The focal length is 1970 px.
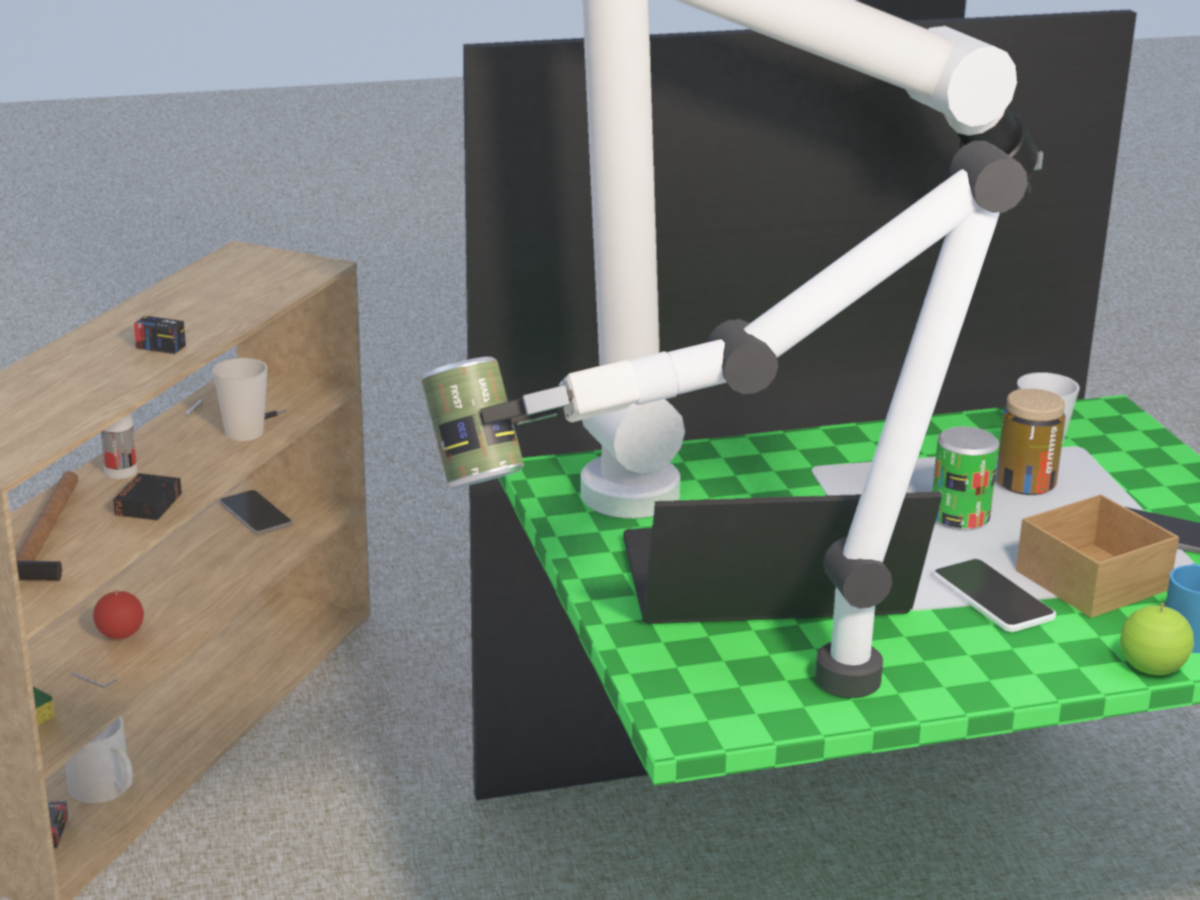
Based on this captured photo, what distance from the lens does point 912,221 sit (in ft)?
6.116

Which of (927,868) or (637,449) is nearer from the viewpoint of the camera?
(637,449)

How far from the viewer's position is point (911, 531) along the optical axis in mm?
2120

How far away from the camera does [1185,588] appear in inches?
84.26

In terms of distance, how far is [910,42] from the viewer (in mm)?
2273

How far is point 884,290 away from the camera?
275.5 cm

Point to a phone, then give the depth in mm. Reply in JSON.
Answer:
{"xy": [994, 595], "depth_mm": 2249}

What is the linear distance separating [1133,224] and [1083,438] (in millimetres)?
2875

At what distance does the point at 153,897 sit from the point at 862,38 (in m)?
1.506

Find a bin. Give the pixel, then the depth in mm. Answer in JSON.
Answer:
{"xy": [1100, 541], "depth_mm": 2363}

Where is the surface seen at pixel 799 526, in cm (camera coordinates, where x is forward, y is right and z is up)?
(209.7, 21.3, -8.2)

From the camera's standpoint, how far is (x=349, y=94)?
6.379 metres

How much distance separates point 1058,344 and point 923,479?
0.466 metres

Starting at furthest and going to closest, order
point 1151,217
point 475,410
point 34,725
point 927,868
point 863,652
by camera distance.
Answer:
point 1151,217 → point 927,868 → point 34,725 → point 863,652 → point 475,410

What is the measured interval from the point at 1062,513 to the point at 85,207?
3.663 metres

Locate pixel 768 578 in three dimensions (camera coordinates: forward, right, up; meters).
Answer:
(2.156, 0.185, -0.141)

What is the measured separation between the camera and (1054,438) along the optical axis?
96.85 inches

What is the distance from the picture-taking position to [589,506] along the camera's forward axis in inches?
96.18

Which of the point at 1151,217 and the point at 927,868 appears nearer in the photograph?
the point at 927,868
